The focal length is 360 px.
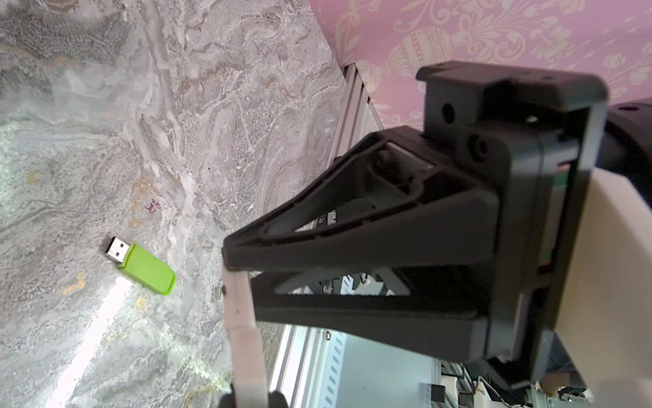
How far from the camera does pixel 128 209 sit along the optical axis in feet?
0.743

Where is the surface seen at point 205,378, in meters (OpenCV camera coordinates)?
(-0.095, 0.128, 0.267)

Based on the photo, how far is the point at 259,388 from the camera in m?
0.084

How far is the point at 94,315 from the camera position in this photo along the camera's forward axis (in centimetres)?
19.6

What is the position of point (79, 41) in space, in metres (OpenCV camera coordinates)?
(-0.163, -0.102, 0.211)

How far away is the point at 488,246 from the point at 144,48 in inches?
10.52

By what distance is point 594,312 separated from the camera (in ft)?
0.366

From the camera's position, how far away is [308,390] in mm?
389

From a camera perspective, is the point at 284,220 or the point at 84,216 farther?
the point at 84,216

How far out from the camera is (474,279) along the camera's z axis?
0.124 metres

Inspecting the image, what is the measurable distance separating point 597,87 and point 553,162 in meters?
0.019

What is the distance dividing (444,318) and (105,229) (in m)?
0.200

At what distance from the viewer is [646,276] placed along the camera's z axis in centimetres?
9.2

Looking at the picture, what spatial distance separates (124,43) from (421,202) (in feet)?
0.803

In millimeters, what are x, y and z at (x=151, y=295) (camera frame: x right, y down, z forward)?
(-124, 61, 234)

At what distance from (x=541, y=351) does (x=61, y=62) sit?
277mm

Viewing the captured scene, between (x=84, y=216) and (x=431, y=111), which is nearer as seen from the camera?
(x=431, y=111)

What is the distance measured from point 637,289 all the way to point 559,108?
42 mm

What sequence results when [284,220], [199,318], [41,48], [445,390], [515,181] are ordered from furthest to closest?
[445,390]
[199,318]
[41,48]
[284,220]
[515,181]

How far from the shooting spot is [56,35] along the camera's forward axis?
0.645 feet

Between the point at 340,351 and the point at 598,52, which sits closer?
the point at 340,351

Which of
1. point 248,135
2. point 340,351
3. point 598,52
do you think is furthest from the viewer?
point 598,52

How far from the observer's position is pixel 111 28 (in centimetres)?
23.4
